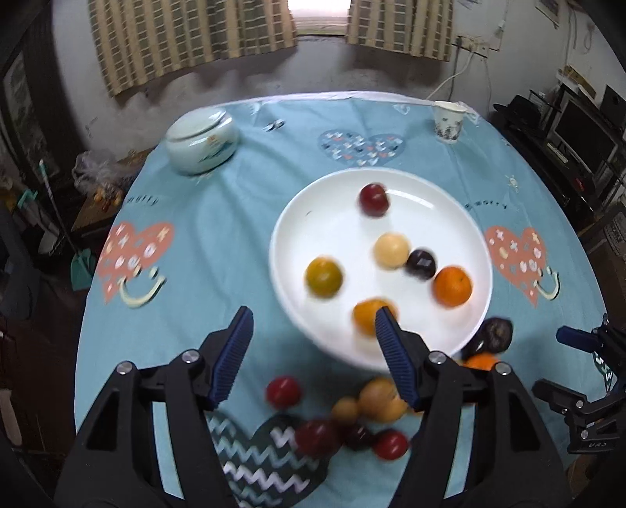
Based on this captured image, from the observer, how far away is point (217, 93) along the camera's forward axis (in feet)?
2.82

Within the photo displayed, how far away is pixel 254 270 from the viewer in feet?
0.87

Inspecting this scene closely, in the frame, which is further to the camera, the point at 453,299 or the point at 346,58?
the point at 346,58

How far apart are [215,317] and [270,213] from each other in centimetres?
15.0

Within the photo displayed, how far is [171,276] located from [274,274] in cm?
14.1

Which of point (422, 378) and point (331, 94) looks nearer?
point (422, 378)

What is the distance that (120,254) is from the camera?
0.882 ft

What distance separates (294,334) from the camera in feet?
0.74

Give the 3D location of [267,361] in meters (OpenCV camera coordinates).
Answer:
(-0.044, 0.109, 0.209)

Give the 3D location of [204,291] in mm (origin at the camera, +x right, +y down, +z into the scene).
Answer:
(-122, 49, 248)

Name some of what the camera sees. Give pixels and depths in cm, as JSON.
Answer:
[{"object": "teal patterned cloth", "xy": [219, 219], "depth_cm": 30.6}, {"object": "pale yellow fruit", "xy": [391, 250], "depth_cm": 24.1}, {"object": "lidded ceramic jar", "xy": [202, 141], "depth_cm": 32.5}, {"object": "paper cup", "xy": [449, 117], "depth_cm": 37.7}, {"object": "dark plum", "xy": [421, 264], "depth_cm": 23.7}, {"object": "white plate", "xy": [321, 219], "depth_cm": 29.7}]

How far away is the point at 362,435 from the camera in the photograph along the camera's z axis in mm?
152

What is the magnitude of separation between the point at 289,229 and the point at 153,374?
0.22m

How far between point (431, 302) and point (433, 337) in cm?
4.1

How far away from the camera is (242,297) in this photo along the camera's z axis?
0.25 metres

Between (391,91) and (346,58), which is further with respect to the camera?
(391,91)

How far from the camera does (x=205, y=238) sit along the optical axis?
287 mm

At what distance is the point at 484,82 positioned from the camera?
2.575 feet
